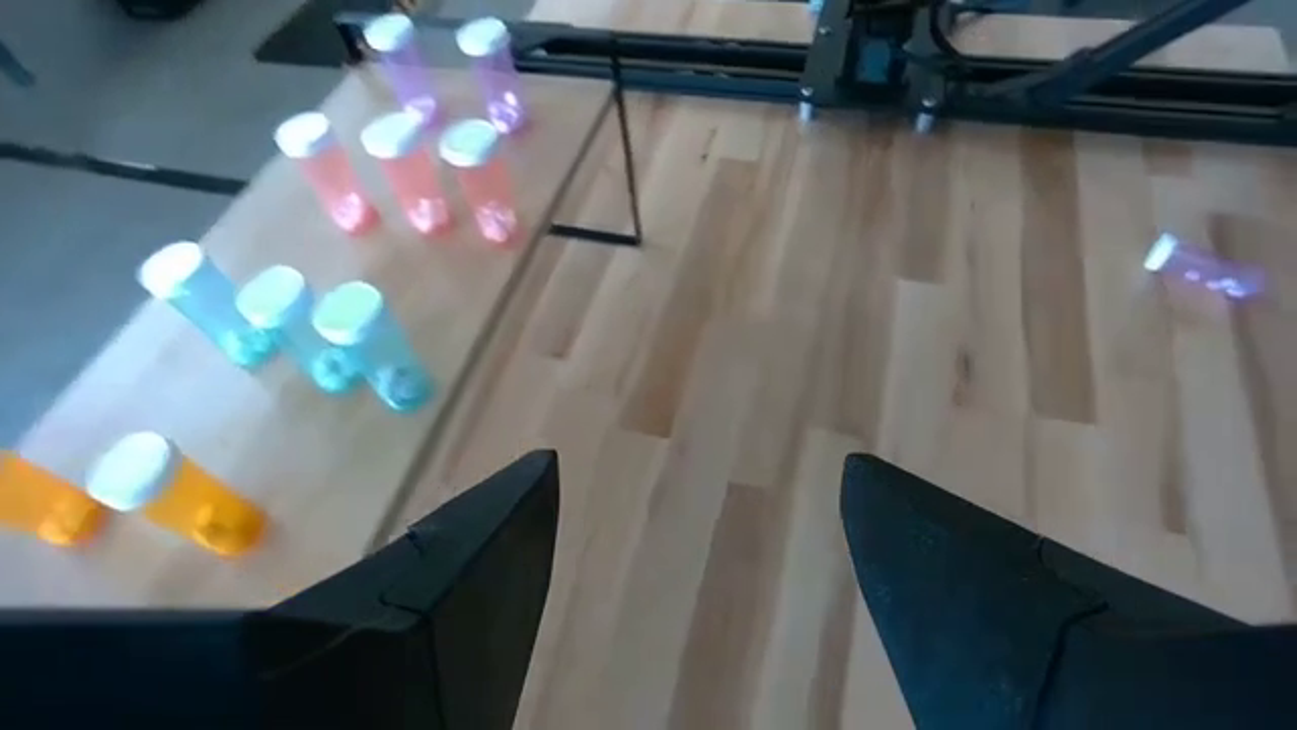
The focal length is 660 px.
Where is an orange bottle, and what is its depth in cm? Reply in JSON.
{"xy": [146, 479], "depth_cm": 21.8}
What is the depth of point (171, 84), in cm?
244.4
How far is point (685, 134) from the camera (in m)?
0.62
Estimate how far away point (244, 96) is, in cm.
234.9
